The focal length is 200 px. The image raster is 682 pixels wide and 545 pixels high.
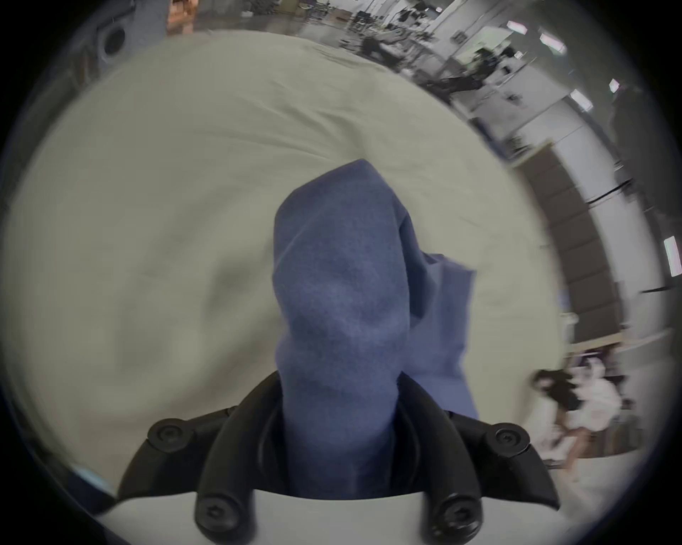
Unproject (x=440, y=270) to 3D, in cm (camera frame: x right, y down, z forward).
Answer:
(10.8, -0.4, 20.2)

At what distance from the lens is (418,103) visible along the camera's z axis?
1.423 feet

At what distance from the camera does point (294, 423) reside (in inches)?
2.46

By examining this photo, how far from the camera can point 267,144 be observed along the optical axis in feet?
0.559

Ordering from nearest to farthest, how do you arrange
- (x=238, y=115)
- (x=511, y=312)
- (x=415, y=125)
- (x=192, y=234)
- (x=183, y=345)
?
(x=183, y=345), (x=192, y=234), (x=238, y=115), (x=511, y=312), (x=415, y=125)

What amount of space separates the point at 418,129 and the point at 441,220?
252mm

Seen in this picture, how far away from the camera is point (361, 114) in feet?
0.846

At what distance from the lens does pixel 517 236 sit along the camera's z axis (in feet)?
1.328

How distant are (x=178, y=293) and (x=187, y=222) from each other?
0.182 feet

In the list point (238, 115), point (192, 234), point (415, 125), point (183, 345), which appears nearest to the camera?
point (183, 345)

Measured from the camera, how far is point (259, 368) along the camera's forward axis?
0.119m

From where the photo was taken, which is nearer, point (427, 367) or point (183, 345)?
point (183, 345)

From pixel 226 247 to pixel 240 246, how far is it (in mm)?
11

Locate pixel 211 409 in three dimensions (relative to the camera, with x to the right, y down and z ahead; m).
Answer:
(-0.088, 0.092, 0.097)

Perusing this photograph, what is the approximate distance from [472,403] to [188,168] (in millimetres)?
400

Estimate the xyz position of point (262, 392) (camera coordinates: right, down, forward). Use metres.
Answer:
(-0.034, 0.051, 0.073)

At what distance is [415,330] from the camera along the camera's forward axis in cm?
16.9

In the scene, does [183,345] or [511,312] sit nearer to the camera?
[183,345]

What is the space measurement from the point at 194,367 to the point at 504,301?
41.3 cm

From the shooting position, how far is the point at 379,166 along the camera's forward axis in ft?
0.742

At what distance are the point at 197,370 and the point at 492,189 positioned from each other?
0.669m

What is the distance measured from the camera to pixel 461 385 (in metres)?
0.182

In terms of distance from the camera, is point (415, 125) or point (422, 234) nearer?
point (422, 234)
